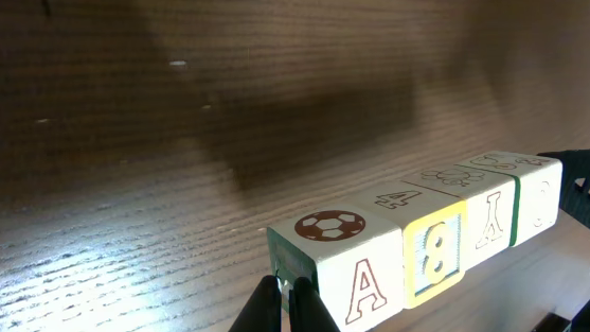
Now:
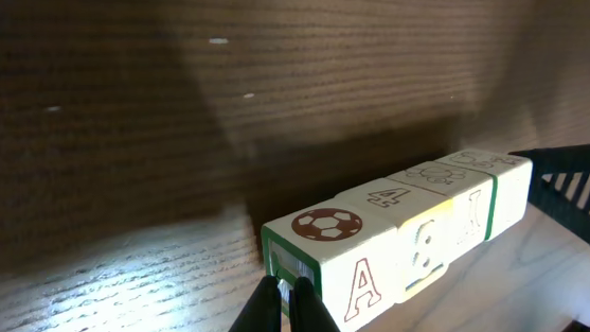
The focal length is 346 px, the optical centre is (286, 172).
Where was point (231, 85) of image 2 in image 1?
[190, 98]
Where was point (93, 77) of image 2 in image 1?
[74, 96]
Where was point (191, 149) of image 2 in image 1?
[158, 152]
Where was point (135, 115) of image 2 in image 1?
[109, 125]
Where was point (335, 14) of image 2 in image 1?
[279, 36]
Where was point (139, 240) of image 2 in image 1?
[116, 229]
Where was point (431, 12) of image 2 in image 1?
[369, 30]
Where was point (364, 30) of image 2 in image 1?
[307, 48]
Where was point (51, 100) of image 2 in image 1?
[40, 114]
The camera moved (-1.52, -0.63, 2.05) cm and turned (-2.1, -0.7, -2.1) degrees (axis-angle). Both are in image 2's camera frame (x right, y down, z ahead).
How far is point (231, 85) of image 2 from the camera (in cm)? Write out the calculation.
Same point in image 1: (190, 98)
Lens distortion: small
Corrected for the turn = (190, 98) rotated by (2.1, 0.7, 2.1) degrees = (197, 81)
Disparity in x = 197 - 231 = -34 px
Pixels from centre = 197 - 286 = -89 px
Depth = (focal length * move right - pixels from centre * move ahead) / disparity = (346 * (-1.52) - (-89) * 2.05) / (-34) = (-525.92 - (-182.45)) / (-34) = -343.47 / (-34) = 10.1 cm
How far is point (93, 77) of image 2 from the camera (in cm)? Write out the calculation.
Same point in image 1: (74, 96)
Lens distortion: small
Corrected for the turn = (74, 96) rotated by (2.1, 0.7, 2.1) degrees = (81, 76)
Disparity in x = 81 - 93 = -12 px
Pixels from centre = 81 - 286 = -205 px
Depth = (focal length * move right - pixels from centre * move ahead) / disparity = (346 * (-1.52) - (-205) * 2.05) / (-12) = (-525.92 - (-420.25)) / (-12) = -105.67 / (-12) = 8.8 cm
